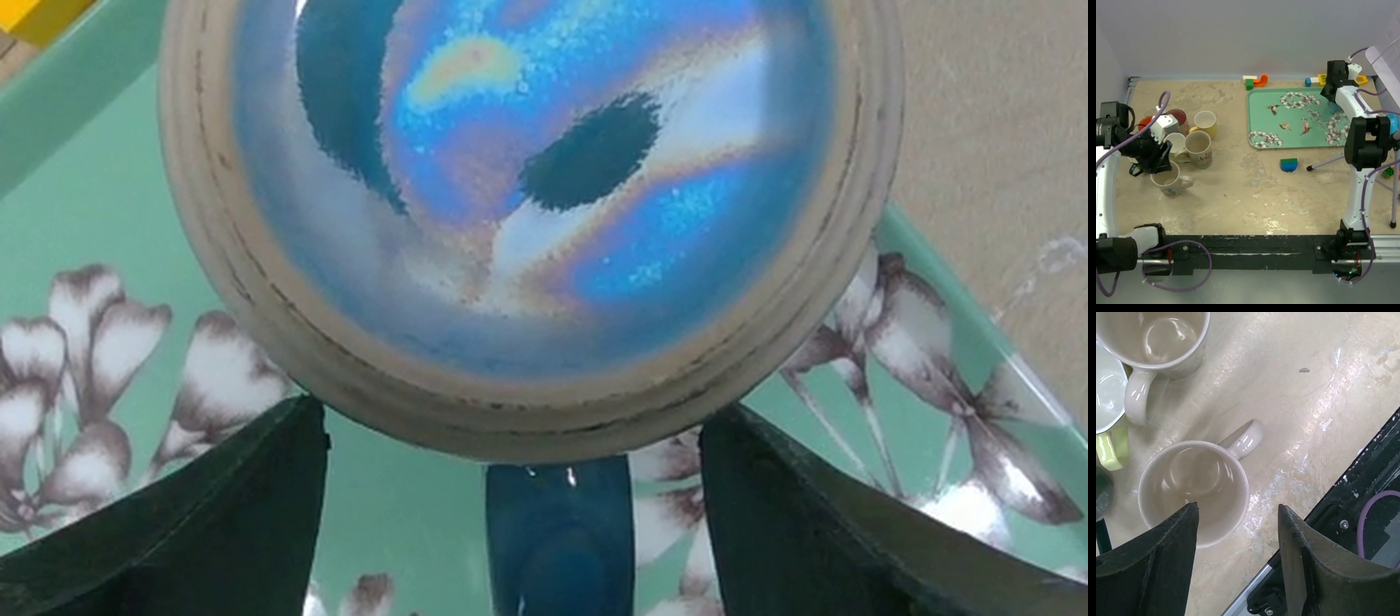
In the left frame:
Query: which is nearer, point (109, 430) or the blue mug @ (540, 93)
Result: The blue mug @ (540, 93).
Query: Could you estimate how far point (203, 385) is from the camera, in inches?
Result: 8.5 inches.
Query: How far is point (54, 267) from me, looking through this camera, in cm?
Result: 21.6 centimeters.
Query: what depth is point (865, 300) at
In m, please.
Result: 0.217 meters.
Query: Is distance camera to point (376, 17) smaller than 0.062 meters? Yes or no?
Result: No.
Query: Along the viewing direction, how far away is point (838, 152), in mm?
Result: 103 millimeters.
